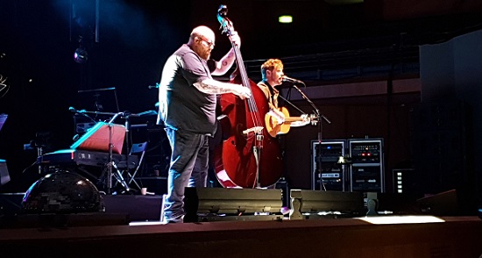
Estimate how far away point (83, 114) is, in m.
7.652
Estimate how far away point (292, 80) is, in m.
5.682
